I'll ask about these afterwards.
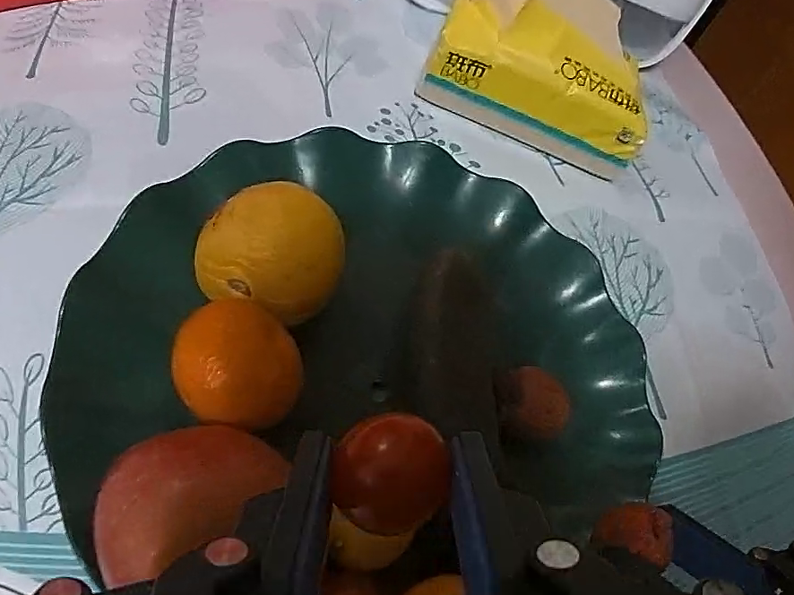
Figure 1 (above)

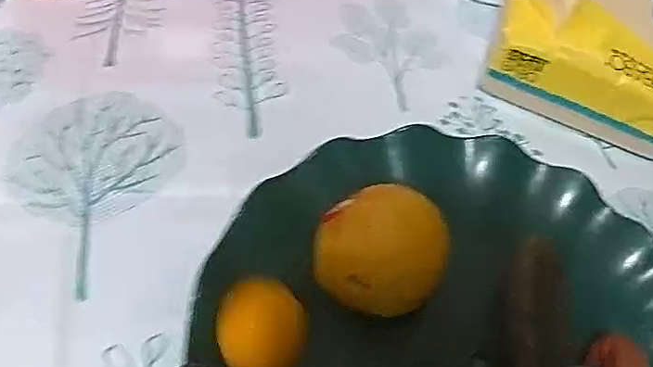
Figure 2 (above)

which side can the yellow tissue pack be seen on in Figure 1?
Right.
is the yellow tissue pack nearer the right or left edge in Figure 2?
Right.
